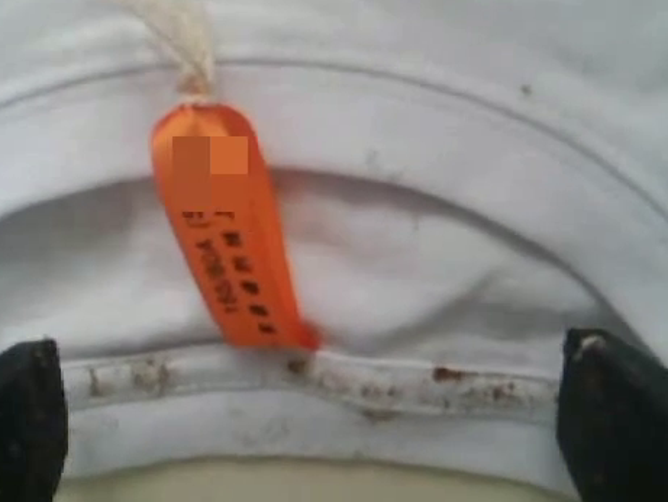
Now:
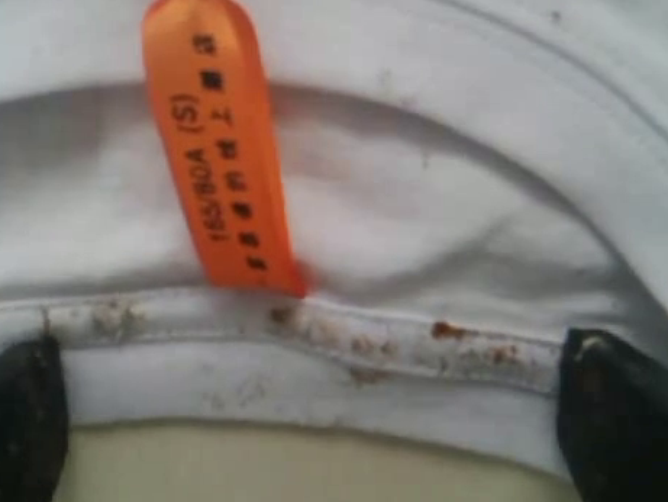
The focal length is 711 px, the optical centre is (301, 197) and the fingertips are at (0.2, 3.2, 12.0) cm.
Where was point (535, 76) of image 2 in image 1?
[510, 145]
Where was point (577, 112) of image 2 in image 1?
[552, 174]
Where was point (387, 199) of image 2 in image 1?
[384, 262]
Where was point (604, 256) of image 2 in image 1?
[588, 299]
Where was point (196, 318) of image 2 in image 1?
[222, 371]
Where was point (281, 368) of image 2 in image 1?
[301, 411]
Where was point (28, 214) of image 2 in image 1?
[72, 289]
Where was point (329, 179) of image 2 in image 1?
[330, 247]
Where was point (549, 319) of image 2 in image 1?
[541, 359]
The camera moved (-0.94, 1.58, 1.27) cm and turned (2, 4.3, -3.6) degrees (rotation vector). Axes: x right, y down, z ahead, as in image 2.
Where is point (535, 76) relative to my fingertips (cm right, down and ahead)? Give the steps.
Match in image 1: (510, 145)
Lens distortion: small
Corrected for the turn = (510, 145) rotated by (-2, -4.3, 3.6) degrees = (455, 182)
Disparity in y = 182 - 76 = 106 px
Pixels from centre = 182 - 197 = -15 px
Depth = (focal length · move down - pixels from centre · move ahead) / disparity = (711 · 1.58 - (-15) · 1.27) / 106 = (1123.38 - (-19.05)) / 106 = 1142.43 / 106 = 10.8 cm
Right of the camera = (x - centre x) · depth / focal length = (535 - 301) · 10.8 / 711 = 3.6 cm
Down from the camera = (y - centre y) · depth / focal length = (76 - 197) · 10.8 / 711 = -1.8 cm
Offset = (right, down, depth) - fingertips = (3.6, -1.8, 10.8) - (0.2, 3.2, 12.0) = (3.4, -5.0, -1.2) cm
Between the fingers? no
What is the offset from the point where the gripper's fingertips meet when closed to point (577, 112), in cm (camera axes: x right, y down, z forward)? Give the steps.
Match in image 1: (552, 174)
Lens distortion: small
Corrected for the turn = (552, 174) rotated by (-2, -4.3, 3.6) degrees = (494, 213)
Disparity in y = 213 - 112 = 101 px
Pixels from centre = 213 - 197 = 16 px
Depth = (focal length · move down - pixels from centre · move ahead) / disparity = (711 · 1.58 - 16 · 1.27) / 101 = (1123.38 - 20.32) / 101 = 1103.06 / 101 = 10.9 cm
Right of the camera = (x - centre x) · depth / focal length = (577 - 301) · 10.9 / 711 = 4.2 cm
Down from the camera = (y - centre y) · depth / focal length = (112 - 197) · 10.9 / 711 = -1.3 cm
Offset = (right, down, depth) - fingertips = (4.2, -1.3, 10.9) - (0.2, 3.2, 12.0) = (4.0, -4.5, -1.1) cm
Between the fingers? no
